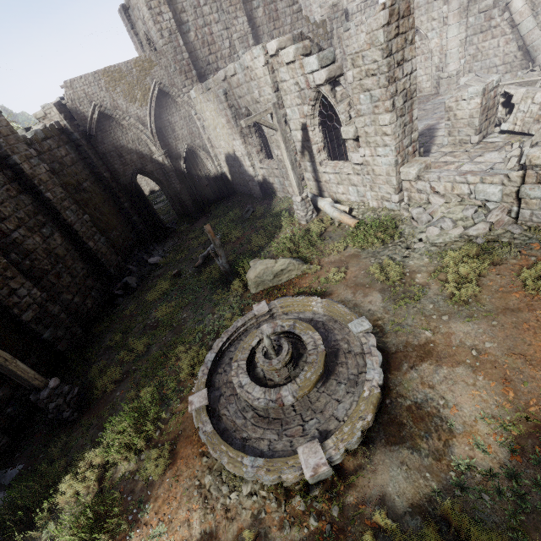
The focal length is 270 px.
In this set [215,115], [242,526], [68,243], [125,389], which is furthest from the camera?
[215,115]

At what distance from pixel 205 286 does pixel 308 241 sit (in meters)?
4.57

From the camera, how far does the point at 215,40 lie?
723 inches

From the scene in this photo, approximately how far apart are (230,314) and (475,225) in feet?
24.2

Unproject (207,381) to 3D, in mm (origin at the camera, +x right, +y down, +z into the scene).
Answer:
(-1449, 2557, 6223)

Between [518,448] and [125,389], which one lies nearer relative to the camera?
[518,448]

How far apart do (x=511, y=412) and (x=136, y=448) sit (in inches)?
287

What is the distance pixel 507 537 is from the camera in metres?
3.29

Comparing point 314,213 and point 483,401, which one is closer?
point 483,401

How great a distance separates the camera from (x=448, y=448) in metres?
4.12

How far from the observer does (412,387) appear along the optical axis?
4945mm

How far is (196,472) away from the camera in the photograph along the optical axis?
5.21 m

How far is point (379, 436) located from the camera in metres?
4.55

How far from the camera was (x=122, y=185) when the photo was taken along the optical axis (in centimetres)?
1758

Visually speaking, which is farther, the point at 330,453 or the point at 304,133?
the point at 304,133

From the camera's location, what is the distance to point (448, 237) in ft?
24.8

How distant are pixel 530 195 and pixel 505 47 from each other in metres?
16.1

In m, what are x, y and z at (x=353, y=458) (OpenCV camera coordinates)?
(1.37, 3.09, 4.45)

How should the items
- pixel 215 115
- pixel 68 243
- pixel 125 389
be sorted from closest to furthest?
1. pixel 125 389
2. pixel 68 243
3. pixel 215 115

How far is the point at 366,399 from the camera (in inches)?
185

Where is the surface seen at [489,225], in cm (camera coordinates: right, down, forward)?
(575, -119, 711)

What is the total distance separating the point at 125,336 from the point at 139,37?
2177 cm

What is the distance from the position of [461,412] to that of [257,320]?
15.3 feet
